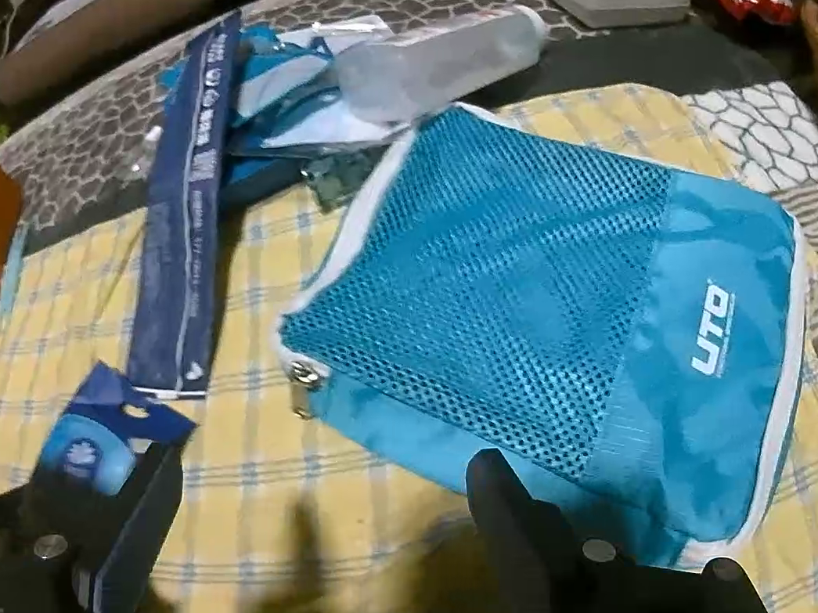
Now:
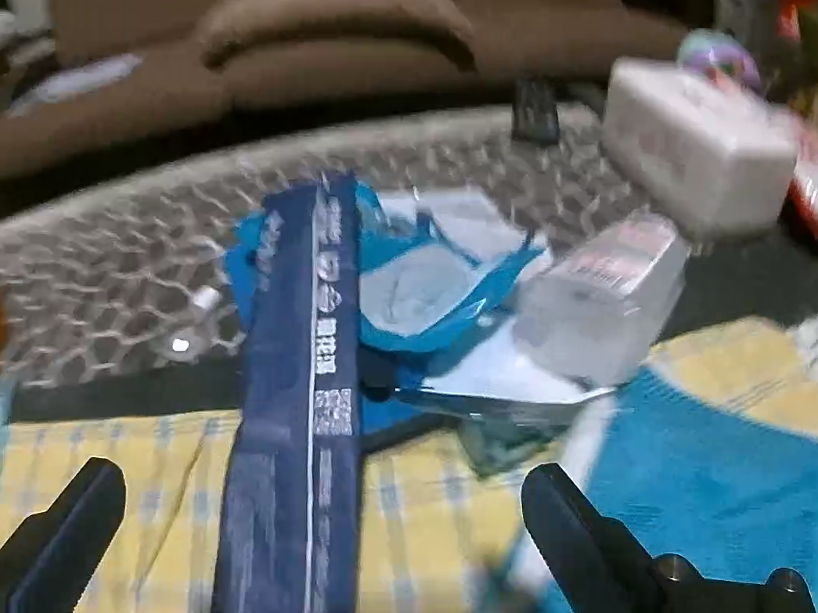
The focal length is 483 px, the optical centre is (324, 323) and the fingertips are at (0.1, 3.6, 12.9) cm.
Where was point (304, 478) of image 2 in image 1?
[182, 211]
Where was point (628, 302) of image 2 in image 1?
[402, 51]
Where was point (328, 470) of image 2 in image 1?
[198, 204]
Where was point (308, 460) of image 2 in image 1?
[185, 198]
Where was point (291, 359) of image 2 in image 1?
[182, 142]
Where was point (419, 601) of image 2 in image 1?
[264, 302]
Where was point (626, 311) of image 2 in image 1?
[398, 57]
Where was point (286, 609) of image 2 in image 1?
[174, 307]
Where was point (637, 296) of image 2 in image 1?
[421, 47]
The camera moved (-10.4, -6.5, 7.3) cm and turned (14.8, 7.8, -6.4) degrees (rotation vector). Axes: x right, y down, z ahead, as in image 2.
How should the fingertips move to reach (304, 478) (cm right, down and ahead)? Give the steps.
Match in image 1: (182, 211)
Lens distortion: small
With the camera's turn undone = (182, 211) rotated by (-14.8, -7.8, 6.4) degrees = (120, 316)
Disparity in x = 120 - 304 = -184 px
Pixels from centre = 120 - 324 = -204 px
Depth = (focal length × move right - pixels from centre × move ahead) / disparity = (483 × (-10.4) - (-204) × 7.3) / (-184) = (-5023.2 - (-1489.2)) / (-184) = -3534 / (-184) = 19.2 cm
Right of the camera ≈ -0.8 cm
Down from the camera ≈ 6.4 cm
Offset = (right, down, depth) - fingertips = (-0.8, 6.4, 19.2) - (0.1, 3.6, 12.9) = (-0.9, 2.8, 6.3) cm
Between the fingers? no
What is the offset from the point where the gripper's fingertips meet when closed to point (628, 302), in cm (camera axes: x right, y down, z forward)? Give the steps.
Match in image 1: (402, 51)
Lens distortion: too large to triangulate
Depth ≈ 17.0 cm
Right of the camera ≈ 12.5 cm
Down from the camera ≈ -0.9 cm
Offset = (right, down, depth) - fingertips = (12.5, -0.9, 17.0) - (0.1, 3.6, 12.9) = (12.4, -4.5, 4.1) cm
Between the fingers? no
